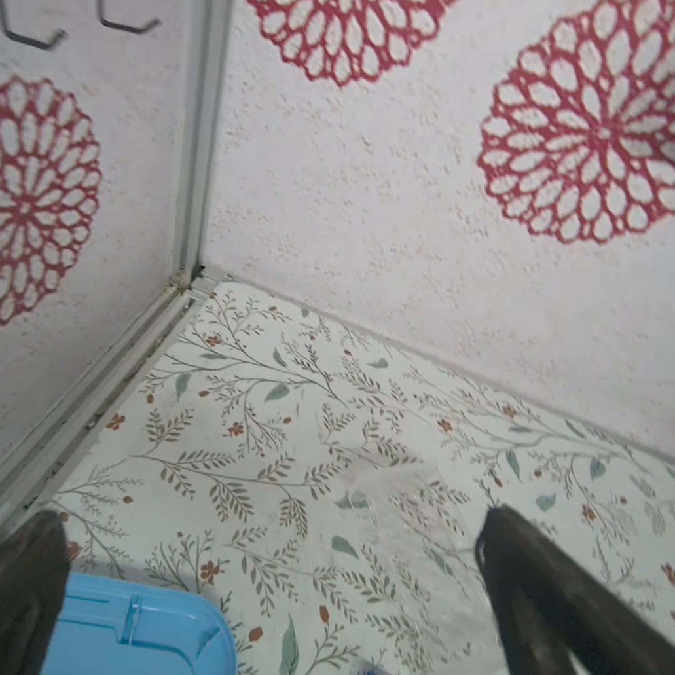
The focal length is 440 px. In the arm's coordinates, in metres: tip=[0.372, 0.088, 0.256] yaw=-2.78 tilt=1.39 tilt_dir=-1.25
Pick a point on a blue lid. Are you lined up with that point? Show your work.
Blue lid: pixel (127, 628)
Where the gripper would land, going straight down: below the image
Error right in the image ~ -0.039 m
Error up in the image ~ 0.053 m
Image right, in the arm's axes = (cos(yaw), sin(yaw)) = (cos(-2.78), sin(-2.78)) = (-0.935, -0.354)
Image up, in the arm's axes = (-sin(yaw), cos(yaw)) = (0.354, -0.935)
Move = error right * image right + error up * image up = -0.039 * (-0.935, -0.354) + 0.053 * (0.354, -0.935) = (0.055, -0.036) m
Goal = tip + move = (0.372, 0.088) + (0.055, -0.036) = (0.427, 0.052) m
Length of the move = sqrt(0.055**2 + (-0.036)**2) = 0.066 m
Lined up (within 0.02 m)? 0.066 >= 0.02, so no
